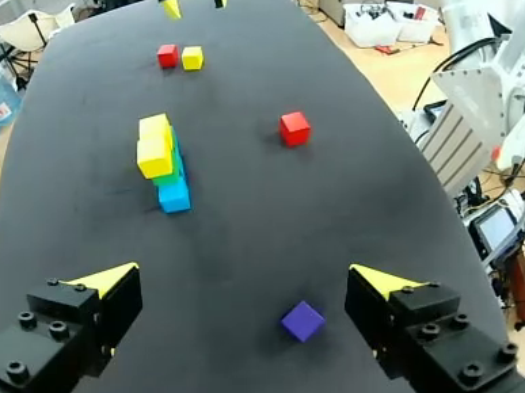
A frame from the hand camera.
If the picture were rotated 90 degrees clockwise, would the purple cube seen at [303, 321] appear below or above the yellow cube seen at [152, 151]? Below.
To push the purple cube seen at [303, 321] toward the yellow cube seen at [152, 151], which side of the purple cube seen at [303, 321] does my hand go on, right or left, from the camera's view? Right.
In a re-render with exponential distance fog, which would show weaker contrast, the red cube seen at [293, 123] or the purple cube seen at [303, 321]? The red cube.
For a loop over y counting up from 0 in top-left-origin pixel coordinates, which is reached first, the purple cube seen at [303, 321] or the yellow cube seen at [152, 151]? The yellow cube.
